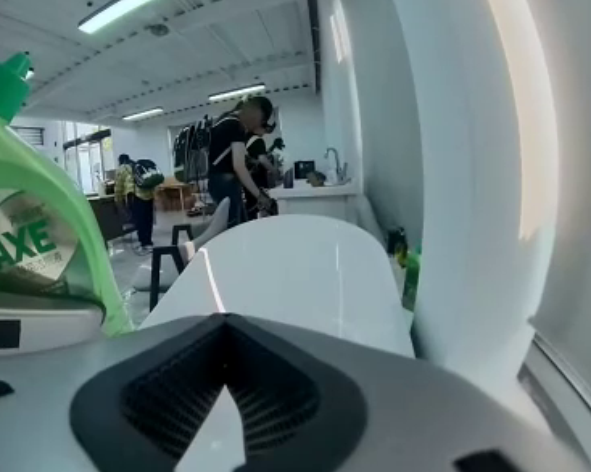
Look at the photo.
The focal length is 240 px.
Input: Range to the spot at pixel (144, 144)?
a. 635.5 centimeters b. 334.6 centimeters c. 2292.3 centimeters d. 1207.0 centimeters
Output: b. 334.6 centimeters
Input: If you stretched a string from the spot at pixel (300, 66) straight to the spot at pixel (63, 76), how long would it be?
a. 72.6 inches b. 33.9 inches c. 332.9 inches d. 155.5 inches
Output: d. 155.5 inches
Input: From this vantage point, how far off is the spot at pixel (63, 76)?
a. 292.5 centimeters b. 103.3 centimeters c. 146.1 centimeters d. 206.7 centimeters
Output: d. 206.7 centimeters
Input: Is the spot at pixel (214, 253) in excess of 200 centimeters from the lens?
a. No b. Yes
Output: a. No
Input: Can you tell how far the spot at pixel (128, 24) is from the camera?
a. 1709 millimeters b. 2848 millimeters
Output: a. 1709 millimeters
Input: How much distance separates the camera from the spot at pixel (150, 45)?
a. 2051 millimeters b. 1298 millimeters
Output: a. 2051 millimeters
